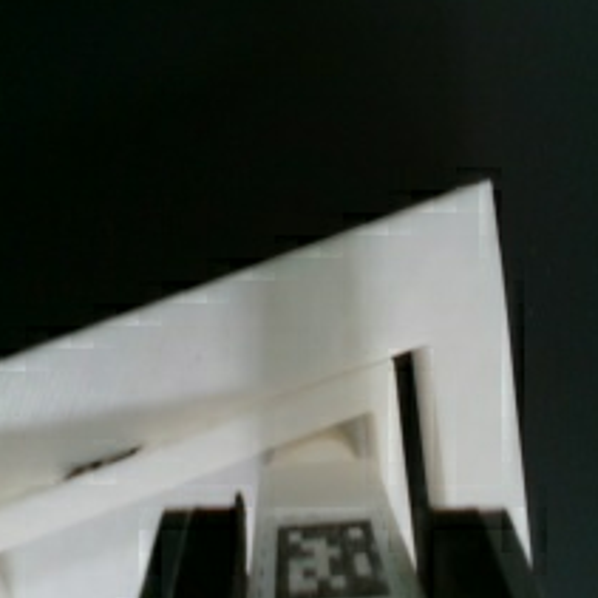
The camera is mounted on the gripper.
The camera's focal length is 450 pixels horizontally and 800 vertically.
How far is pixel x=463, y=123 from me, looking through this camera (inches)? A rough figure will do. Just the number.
5
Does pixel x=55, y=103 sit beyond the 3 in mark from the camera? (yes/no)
Yes
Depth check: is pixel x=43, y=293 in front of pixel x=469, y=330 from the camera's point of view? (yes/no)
No
